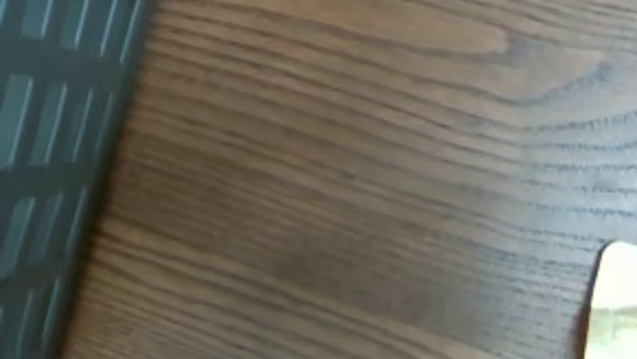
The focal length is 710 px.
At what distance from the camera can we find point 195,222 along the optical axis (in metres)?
0.299

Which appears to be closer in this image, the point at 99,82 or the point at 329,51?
the point at 99,82

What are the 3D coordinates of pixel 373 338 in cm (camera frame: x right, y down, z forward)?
(2.2, 6.5, 29.0)

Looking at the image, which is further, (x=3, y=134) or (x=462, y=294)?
(x=462, y=294)

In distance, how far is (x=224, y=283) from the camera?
29.8 centimetres

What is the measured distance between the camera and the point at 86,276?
1.007ft

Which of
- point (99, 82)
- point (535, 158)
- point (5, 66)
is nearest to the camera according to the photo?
point (5, 66)

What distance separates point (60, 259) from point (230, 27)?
4.56 inches

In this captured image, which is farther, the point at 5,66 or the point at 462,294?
the point at 462,294

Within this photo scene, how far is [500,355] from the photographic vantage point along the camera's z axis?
283mm

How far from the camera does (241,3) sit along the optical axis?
11.61 inches

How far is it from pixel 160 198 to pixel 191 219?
16 millimetres

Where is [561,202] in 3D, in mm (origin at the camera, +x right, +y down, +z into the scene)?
(94, 9, 279)

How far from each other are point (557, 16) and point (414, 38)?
0.178 feet

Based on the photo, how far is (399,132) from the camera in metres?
0.287

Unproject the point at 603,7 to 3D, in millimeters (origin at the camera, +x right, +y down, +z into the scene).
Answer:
(107, -65, 276)

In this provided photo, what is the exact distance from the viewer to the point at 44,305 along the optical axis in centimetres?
26.4

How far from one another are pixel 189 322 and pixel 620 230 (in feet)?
0.582

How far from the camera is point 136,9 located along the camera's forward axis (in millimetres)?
271

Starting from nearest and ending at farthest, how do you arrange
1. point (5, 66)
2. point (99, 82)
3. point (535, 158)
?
point (5, 66) → point (99, 82) → point (535, 158)

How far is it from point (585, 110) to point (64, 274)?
213 mm

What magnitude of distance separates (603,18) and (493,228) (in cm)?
8.9

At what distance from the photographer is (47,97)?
0.207 meters
